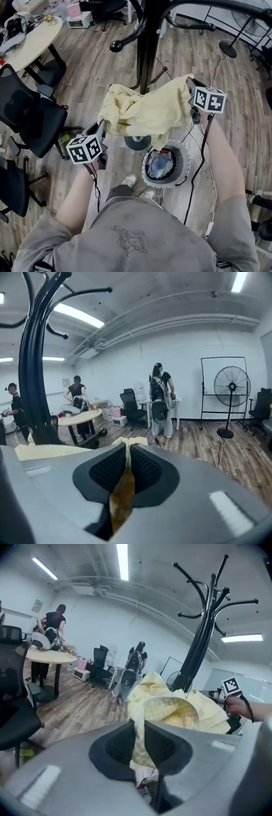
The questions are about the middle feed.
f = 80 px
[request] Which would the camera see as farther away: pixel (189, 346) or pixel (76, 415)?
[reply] Seen from the camera, of pixel (189, 346) and pixel (76, 415) the further one is pixel (189, 346).
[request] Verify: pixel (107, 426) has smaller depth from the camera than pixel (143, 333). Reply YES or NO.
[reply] NO.
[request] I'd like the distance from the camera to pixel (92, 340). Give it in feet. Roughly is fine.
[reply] The distance between the camera and pixel (92, 340) comes out to 8 ft.
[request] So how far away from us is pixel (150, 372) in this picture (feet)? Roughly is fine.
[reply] Pixel (150, 372) has a depth from the camera of 8 ft.
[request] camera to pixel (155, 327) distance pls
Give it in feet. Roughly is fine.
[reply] The depth of pixel (155, 327) is 5 ft.
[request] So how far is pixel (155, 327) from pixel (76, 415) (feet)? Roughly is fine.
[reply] In the real scene, pixel (155, 327) and pixel (76, 415) are separated by 9 ft, point to point.
